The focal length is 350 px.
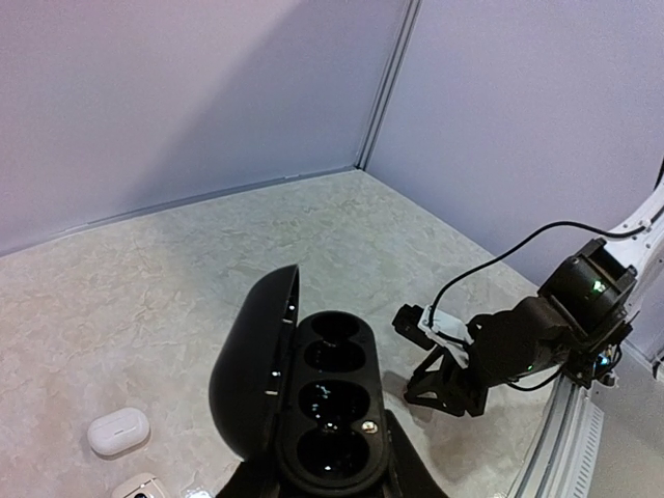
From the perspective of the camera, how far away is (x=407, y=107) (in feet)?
3.05

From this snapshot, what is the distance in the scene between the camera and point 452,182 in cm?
89.5

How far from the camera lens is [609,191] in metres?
0.62

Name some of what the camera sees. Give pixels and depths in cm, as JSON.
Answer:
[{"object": "black charging case", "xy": [330, 400], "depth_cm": 8.2}, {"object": "closed white case", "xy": [117, 431], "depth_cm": 26.6}]

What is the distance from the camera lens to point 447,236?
0.82 m

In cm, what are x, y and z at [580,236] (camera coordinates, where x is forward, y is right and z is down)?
(69.6, 59.8, -2.0)

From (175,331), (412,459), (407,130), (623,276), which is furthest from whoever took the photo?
(407,130)

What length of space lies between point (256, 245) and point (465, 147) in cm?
59.2

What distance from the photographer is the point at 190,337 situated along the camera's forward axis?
411 mm

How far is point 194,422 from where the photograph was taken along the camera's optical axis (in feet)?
1.06

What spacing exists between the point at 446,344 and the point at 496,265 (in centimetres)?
50.7

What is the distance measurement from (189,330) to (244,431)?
1.326ft

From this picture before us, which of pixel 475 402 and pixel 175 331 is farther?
pixel 175 331

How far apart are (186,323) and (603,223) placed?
86.4cm

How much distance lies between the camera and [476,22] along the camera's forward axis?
71.4cm

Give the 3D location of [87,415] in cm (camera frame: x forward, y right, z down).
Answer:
(28.3, -25.4, 18.0)

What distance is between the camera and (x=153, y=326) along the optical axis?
40.4 cm
